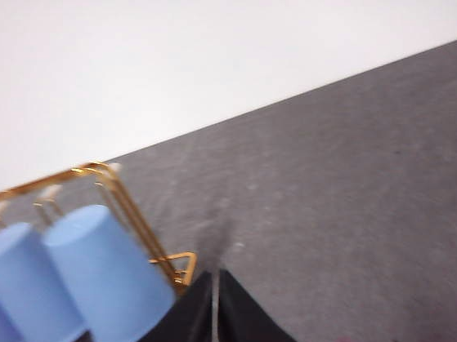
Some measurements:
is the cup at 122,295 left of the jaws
yes
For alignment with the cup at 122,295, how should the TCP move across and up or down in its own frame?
left: 76 mm; down: 117 mm
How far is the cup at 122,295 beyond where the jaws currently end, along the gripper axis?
~151 mm
